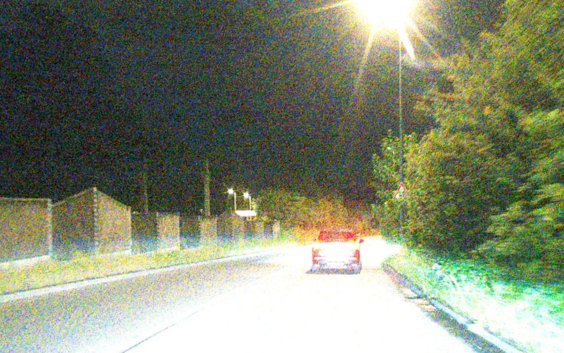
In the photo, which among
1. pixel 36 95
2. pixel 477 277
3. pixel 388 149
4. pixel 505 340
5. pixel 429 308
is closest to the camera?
pixel 505 340

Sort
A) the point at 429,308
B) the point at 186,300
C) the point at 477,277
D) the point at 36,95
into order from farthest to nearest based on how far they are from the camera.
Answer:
1. the point at 36,95
2. the point at 186,300
3. the point at 429,308
4. the point at 477,277

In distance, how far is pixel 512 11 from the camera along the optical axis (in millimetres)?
12095

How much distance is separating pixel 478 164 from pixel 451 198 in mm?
2630

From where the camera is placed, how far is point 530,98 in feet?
41.9

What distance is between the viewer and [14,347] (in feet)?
36.3

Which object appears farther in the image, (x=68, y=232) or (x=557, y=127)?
(x=68, y=232)

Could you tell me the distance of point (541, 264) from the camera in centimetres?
969

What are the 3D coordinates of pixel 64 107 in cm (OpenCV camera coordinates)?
(-1938, -579, 7781)

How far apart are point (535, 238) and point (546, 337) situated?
43.6 inches

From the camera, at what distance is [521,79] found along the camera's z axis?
1253cm

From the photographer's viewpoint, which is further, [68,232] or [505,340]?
[68,232]

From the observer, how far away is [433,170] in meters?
16.8

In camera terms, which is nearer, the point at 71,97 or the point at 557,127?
the point at 557,127

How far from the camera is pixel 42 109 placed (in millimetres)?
79929

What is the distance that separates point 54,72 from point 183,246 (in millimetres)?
42910

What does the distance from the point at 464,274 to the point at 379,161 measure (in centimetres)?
3136

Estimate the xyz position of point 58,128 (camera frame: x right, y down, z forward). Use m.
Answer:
(-20.20, -4.15, 78.66)

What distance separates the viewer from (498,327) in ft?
39.0

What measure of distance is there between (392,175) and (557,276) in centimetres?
3730

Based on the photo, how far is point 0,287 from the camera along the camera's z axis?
18.8 m

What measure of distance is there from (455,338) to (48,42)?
6856cm

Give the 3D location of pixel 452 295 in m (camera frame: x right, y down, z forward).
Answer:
(3.28, 2.18, 16.33)
